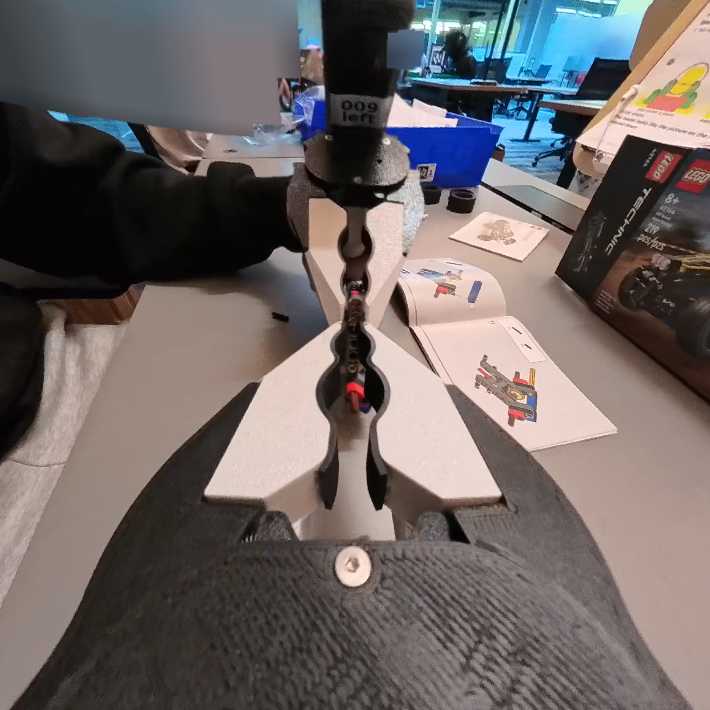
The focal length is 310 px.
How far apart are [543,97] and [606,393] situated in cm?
588.9

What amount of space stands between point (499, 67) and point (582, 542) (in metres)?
4.489

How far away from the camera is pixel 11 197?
0.817 feet

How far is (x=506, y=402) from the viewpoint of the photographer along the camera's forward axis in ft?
0.747

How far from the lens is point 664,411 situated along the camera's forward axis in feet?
0.754

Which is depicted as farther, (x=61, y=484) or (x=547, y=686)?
(x=61, y=484)

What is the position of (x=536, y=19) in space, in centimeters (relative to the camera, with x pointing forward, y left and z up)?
(473.2, -282.1, 521.7)

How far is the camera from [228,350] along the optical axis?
0.256 meters

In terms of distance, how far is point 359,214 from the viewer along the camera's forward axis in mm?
226

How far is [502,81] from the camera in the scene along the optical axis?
3152mm

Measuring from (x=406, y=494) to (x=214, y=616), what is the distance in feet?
0.133

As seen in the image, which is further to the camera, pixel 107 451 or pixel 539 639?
pixel 107 451

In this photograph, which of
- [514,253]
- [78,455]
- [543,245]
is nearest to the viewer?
[78,455]

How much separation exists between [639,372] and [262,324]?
1.076ft

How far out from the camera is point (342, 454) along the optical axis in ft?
0.634

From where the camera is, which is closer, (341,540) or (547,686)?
(547,686)

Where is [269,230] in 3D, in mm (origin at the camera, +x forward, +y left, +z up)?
(297, 84, 122)

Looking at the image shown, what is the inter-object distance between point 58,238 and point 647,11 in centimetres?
236.3

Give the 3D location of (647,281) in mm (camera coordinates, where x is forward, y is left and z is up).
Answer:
(266, -253, 64)

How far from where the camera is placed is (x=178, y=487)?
0.065 metres

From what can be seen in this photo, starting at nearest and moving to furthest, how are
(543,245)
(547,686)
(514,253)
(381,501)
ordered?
(547,686), (381,501), (514,253), (543,245)

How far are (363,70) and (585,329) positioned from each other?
0.939 ft

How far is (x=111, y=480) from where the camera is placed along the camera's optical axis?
0.572ft
